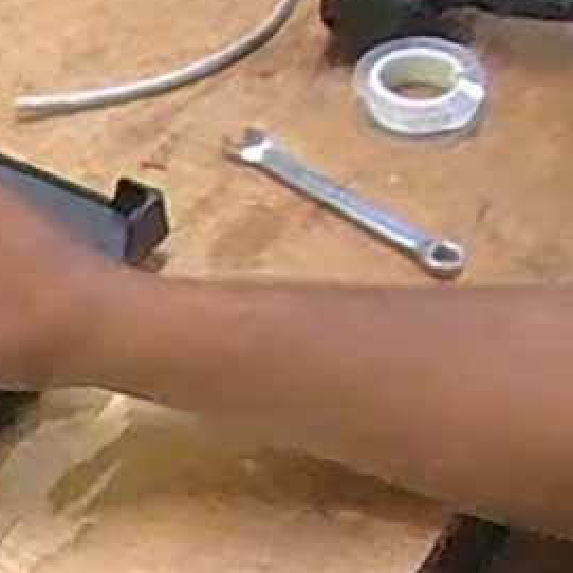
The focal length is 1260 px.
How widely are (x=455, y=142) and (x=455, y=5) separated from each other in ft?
0.252

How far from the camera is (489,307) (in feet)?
1.462

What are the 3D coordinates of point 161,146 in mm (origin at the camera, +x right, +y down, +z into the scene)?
(-61, -68, 615)

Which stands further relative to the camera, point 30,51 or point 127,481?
point 30,51

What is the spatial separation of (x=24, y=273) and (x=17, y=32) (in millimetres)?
327

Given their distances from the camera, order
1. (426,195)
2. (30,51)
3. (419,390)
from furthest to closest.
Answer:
(30,51)
(426,195)
(419,390)

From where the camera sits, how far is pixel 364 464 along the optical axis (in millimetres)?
445

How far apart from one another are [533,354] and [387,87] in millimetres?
219

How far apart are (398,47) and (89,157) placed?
0.525ft

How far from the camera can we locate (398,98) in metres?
0.606

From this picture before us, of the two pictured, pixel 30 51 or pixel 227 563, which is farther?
pixel 30 51

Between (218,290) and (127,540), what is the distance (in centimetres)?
9.8

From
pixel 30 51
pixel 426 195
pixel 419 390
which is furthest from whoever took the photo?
pixel 30 51

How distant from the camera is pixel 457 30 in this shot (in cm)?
63.5

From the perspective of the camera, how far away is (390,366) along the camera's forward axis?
0.433m

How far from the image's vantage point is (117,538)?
0.456 metres

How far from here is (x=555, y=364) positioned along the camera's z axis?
0.428 metres

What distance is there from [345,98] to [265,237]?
0.105m

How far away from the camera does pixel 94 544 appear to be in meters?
0.454

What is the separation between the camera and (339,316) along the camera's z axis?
0.441 metres

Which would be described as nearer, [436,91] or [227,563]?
[227,563]

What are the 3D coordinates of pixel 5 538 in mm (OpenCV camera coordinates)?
(-103, 93, 458)

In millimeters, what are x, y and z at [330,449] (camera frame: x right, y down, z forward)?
(15, 57, 442)
